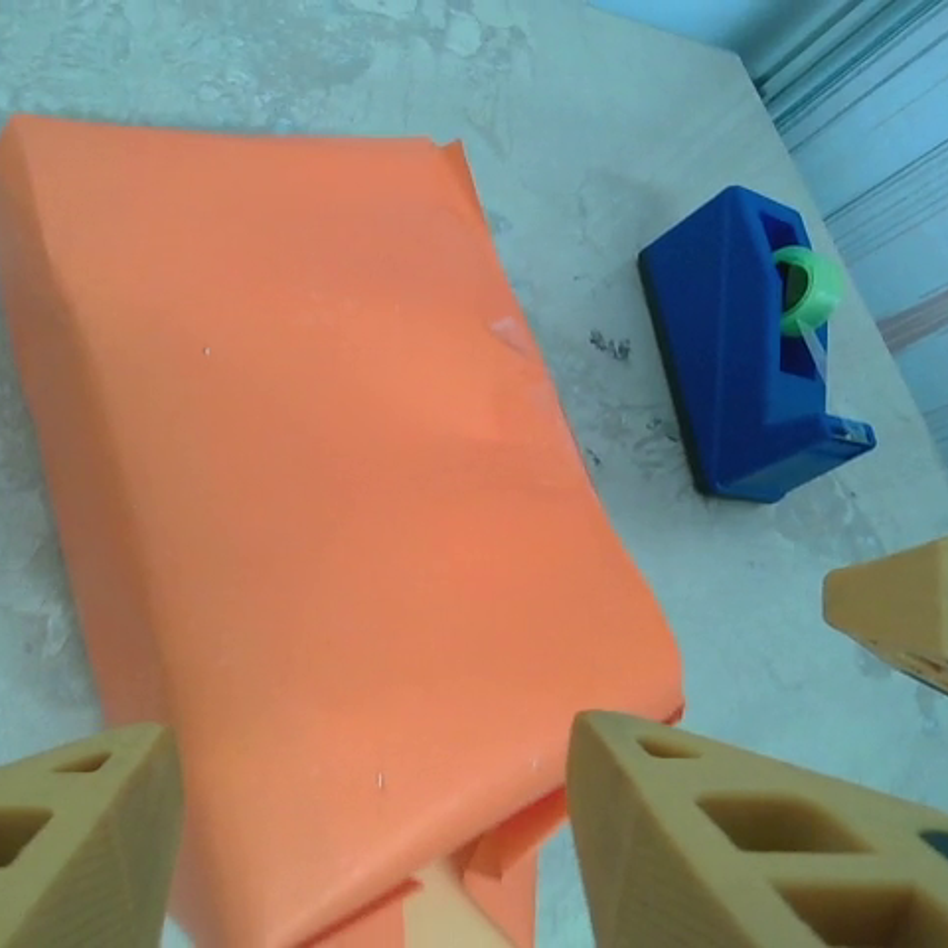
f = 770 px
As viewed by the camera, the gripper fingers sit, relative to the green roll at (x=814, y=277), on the left.
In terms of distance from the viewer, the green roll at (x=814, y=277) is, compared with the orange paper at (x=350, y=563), farther.
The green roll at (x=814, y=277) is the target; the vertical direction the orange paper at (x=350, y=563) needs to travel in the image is up.
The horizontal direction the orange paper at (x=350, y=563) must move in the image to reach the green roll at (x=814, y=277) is right.
